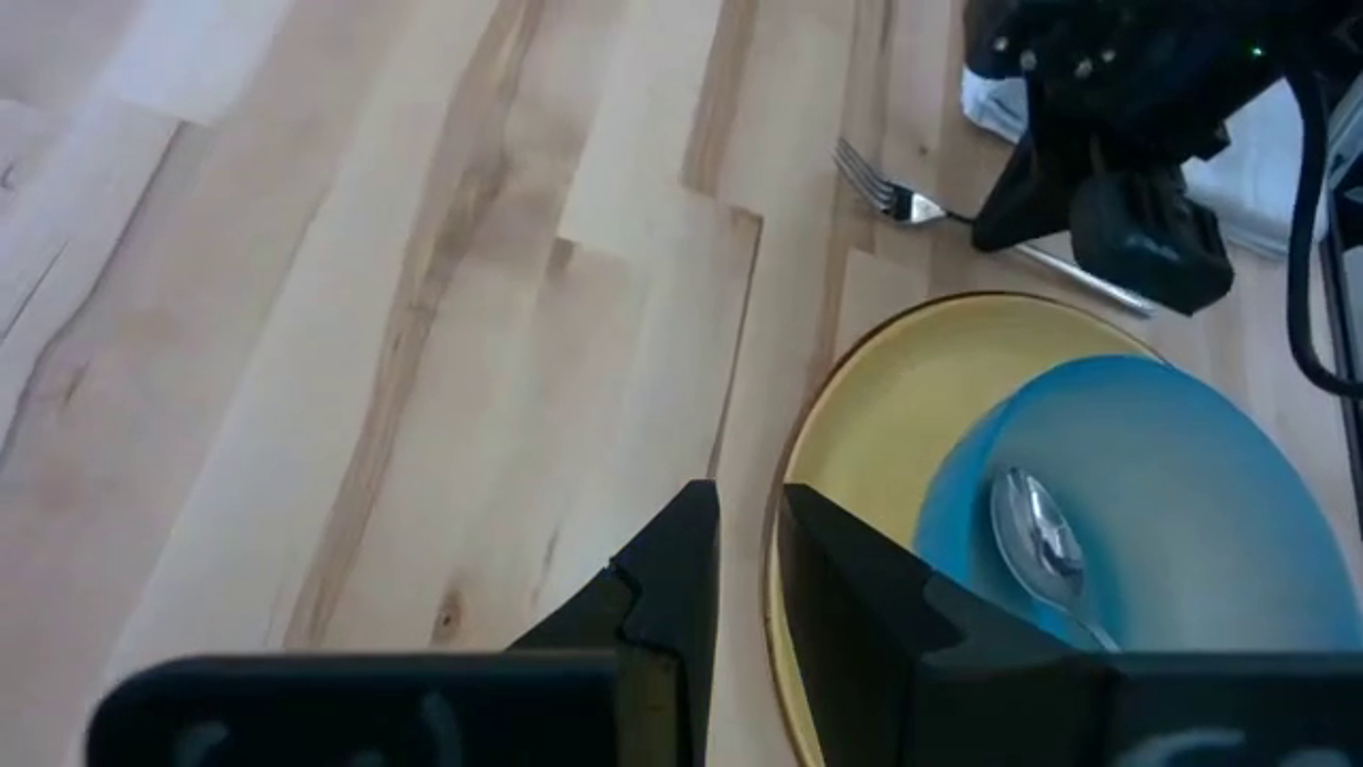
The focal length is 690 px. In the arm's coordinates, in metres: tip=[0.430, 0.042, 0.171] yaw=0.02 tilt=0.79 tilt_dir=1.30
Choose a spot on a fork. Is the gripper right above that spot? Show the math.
Fork: pixel (895, 197)
Spot straight below the gripper: (593, 609)
Gap right in the picture: about 0.147 m
Gap up in the picture: about 0.209 m
Picture right, in the arm's axes = (cos(yaw), sin(yaw)) = (cos(0.02), sin(0.02)) = (1.000, 0.020)
Picture up, in the arm's axes = (-sin(yaw), cos(yaw)) = (-0.020, 1.000)
Move = gap right * picture right + gap up * picture up = 0.147 * (1.000, 0.020) + 0.209 * (-0.020, 1.000) = (0.143, 0.212) m
Target = tip + move = (0.430, 0.042) + (0.143, 0.212) = (0.573, 0.254) m
Length of the move = sqrt(0.143^2 + 0.212^2) = 0.256 m
Lined up (within 0.02 m)? 0.256 >= 0.02, so no
